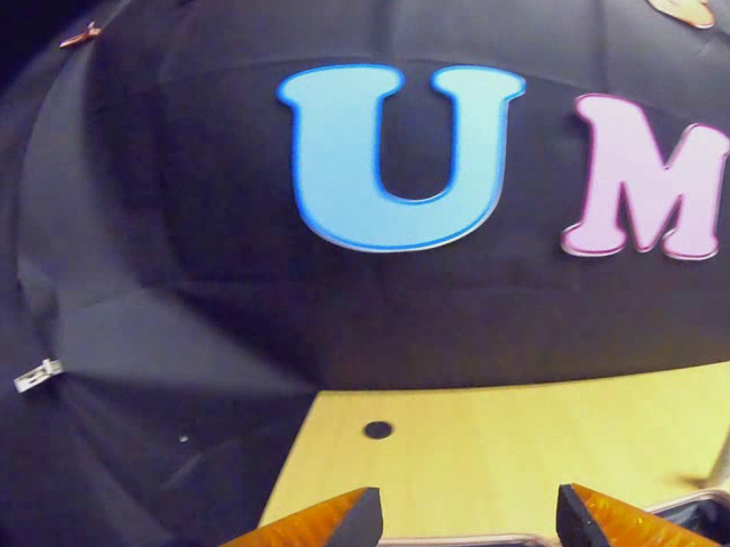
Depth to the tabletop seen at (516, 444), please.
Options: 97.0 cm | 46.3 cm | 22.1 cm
46.3 cm

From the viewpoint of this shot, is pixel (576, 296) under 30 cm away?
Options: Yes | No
No

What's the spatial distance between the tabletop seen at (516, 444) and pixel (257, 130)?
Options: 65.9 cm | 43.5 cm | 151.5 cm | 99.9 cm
65.9 cm

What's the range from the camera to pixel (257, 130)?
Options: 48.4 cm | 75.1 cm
48.4 cm

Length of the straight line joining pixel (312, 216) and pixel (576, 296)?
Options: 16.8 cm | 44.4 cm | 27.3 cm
44.4 cm

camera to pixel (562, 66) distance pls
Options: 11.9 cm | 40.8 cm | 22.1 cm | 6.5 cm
40.8 cm

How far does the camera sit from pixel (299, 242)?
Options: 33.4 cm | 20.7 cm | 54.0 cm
54.0 cm

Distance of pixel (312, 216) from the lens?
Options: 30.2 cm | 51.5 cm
51.5 cm

